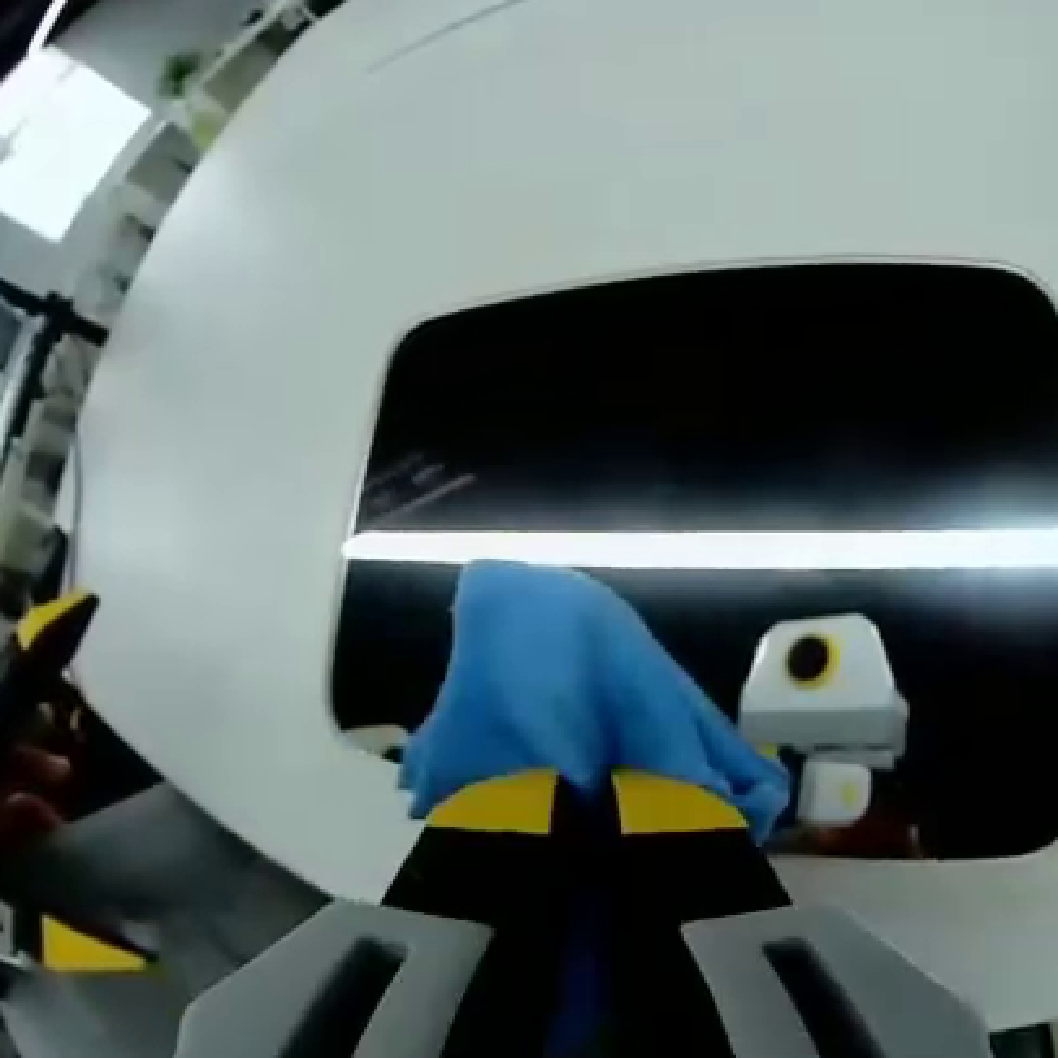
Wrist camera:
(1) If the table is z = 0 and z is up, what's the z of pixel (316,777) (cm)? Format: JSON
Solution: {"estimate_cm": 0.0}
